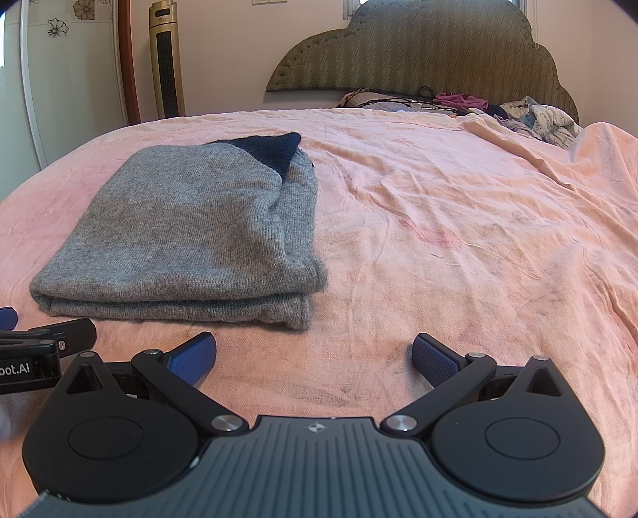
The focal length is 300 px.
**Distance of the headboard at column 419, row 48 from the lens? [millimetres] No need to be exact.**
1109

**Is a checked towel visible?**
No

